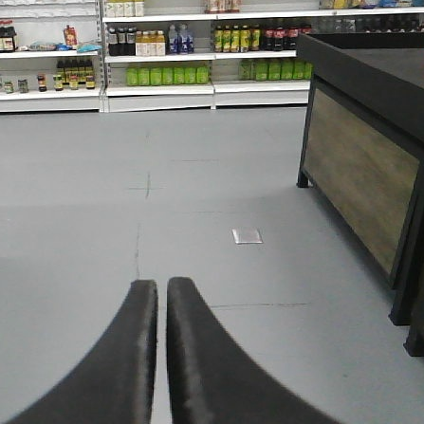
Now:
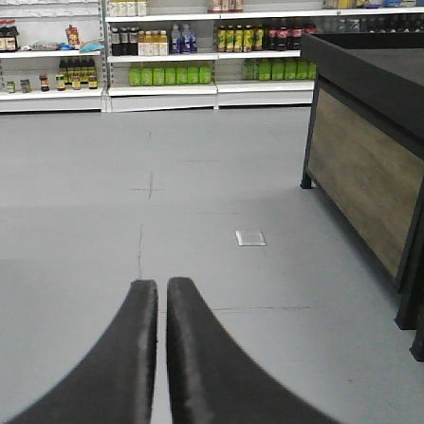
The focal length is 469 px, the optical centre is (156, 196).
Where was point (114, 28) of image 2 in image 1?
[111, 29]
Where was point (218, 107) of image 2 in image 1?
[215, 107]
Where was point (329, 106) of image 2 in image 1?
[325, 106]
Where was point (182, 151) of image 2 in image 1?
[179, 150]
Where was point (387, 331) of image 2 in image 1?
[381, 327]
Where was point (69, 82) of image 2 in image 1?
[67, 83]
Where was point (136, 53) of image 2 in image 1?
[133, 53]
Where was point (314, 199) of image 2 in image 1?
[310, 198]
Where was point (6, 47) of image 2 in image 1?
[3, 48]
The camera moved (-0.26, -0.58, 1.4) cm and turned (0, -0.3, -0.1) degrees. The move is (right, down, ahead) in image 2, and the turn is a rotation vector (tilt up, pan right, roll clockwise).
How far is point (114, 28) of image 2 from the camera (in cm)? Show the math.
Same point in image 1: (111, 29)
Lens distortion: small
Corrected for the turn = (111, 29) rotated by (0, 0.3, 0.1) degrees = (114, 29)
Disparity in y = 29 - 28 = 1 px, too small to triangulate
Depth ~ 386.0 cm
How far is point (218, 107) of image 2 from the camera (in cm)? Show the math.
Same point in image 1: (215, 107)
Lens distortion: small
Corrected for the turn = (215, 107) rotated by (0, 0.3, 0.1) degrees = (218, 107)
Disparity in x = 218 - 218 = 0 px, too small to triangulate
Depth ~ 394.0 cm
